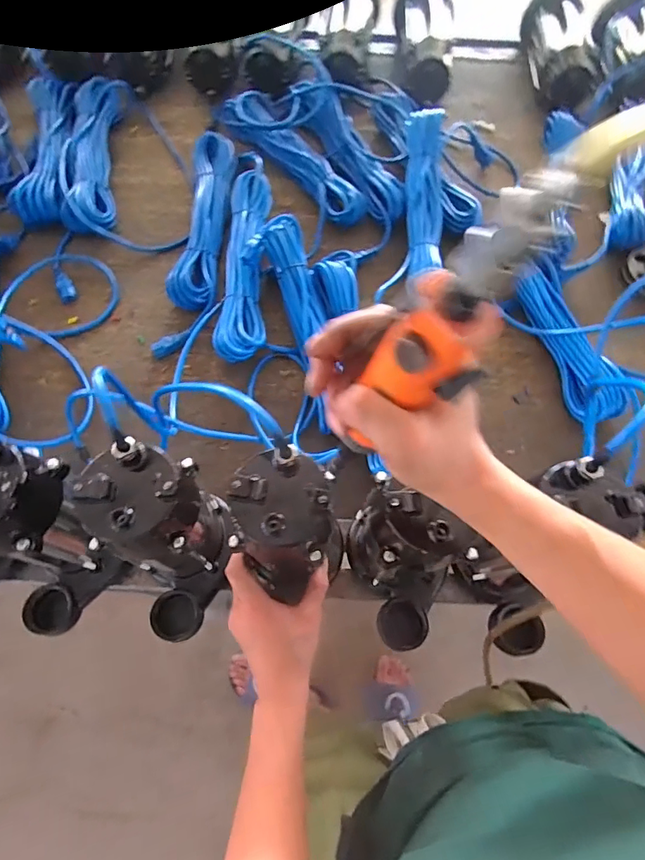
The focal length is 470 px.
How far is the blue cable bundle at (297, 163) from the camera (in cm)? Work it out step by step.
Endpoints: (228, 99), (362, 220)
True size ≈ 32.6 cm
Apparent size = √((362 − 228)² + (220 − 99)²) = 181 px
Depth = focal length × true size ÷ apparent size = 470 × 32.6 ÷ 181 = 84.7 cm
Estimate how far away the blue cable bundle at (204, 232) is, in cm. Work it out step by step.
Endpoints: (215, 132), (187, 312)
True size ≈ 30.4 cm
Apparent size = √((215 − 187)² + (312 − 132)²) = 182 px
Depth = focal length × true size ÷ apparent size = 470 × 30.4 ÷ 182 = 78.5 cm
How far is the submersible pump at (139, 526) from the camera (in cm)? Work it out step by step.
Endpoints: (89, 462), (201, 627)
True size ≈ 19.7 cm
Apparent size = √((201 − 89)² + (627 − 462)²) = 199 px
Depth = focal length × true size ÷ apparent size = 470 × 19.7 ÷ 199 = 46.5 cm
